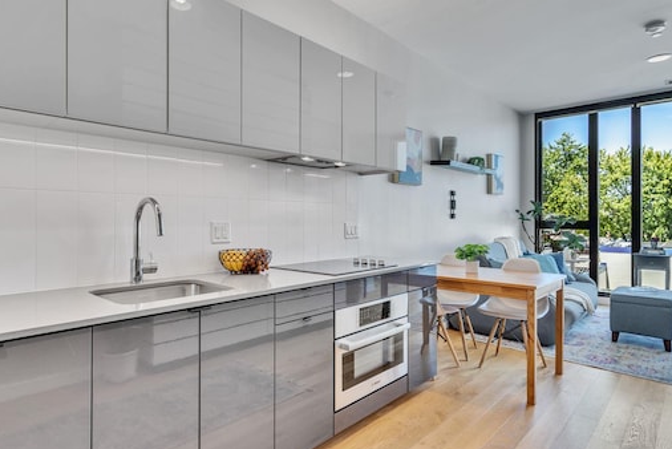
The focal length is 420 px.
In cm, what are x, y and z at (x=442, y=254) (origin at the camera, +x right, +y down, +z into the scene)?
(107, 30, 436)

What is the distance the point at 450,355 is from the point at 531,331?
995 mm

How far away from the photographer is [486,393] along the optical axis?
110 inches

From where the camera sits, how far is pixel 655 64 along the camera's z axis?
436cm

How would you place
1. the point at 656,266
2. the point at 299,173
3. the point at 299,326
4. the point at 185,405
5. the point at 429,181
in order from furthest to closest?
the point at 656,266 > the point at 429,181 > the point at 299,173 > the point at 299,326 > the point at 185,405

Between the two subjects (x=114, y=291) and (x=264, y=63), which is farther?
(x=264, y=63)

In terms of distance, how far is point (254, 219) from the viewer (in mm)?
2403

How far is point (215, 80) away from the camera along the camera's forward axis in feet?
5.96

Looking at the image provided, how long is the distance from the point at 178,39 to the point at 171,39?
31 mm

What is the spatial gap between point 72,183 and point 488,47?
351 centimetres

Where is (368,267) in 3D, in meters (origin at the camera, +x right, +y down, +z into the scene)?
(0.18, 0.24, 2.41)

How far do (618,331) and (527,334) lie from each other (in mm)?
1711

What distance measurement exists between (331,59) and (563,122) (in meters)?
4.90

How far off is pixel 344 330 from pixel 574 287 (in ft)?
12.1

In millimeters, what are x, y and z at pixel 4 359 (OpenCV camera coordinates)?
(-857, 348, 1052)

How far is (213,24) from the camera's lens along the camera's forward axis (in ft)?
5.90

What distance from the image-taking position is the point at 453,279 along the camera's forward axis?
288 cm

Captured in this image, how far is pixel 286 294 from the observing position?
1.81 meters

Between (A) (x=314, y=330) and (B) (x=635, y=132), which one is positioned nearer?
(A) (x=314, y=330)

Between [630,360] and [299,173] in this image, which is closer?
[299,173]

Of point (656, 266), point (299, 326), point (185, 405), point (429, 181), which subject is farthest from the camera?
point (656, 266)

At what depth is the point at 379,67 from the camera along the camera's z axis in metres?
3.43

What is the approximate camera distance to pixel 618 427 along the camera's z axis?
7.86ft
